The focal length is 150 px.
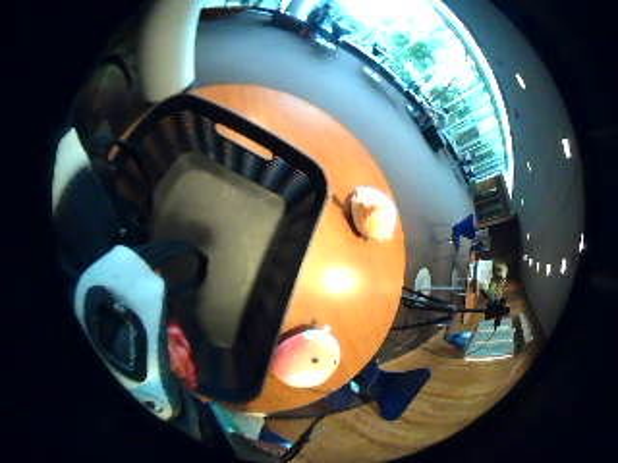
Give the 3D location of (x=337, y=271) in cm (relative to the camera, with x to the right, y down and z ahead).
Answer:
(5.4, 11.3, 32.9)

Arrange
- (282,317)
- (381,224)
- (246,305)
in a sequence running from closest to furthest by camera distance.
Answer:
(282,317) < (246,305) < (381,224)

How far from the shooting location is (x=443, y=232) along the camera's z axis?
2.264 metres

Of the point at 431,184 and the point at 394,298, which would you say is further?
the point at 431,184

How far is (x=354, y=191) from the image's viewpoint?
15.80 inches

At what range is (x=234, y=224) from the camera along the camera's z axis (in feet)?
0.771

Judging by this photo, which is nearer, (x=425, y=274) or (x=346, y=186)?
(x=346, y=186)

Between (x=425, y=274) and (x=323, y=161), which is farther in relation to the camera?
(x=425, y=274)

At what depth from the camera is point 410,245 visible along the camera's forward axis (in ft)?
5.557

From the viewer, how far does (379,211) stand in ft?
1.060

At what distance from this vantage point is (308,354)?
0.655ft

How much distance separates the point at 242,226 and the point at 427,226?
261.1 cm

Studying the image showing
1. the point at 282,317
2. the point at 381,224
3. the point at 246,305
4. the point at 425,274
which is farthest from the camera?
the point at 425,274

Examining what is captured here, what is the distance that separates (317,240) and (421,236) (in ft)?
7.300

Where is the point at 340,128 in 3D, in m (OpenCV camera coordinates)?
(0.092, -0.321, 0.435)

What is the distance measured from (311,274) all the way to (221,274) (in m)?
0.178

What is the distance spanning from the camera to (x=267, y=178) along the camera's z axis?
0.792ft

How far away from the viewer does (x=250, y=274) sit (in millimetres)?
231

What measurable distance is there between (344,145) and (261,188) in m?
0.311

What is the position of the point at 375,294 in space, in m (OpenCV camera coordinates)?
(0.176, 0.204, 0.369)

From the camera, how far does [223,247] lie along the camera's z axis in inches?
8.66

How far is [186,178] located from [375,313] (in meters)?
0.559

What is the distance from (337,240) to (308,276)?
11.0cm
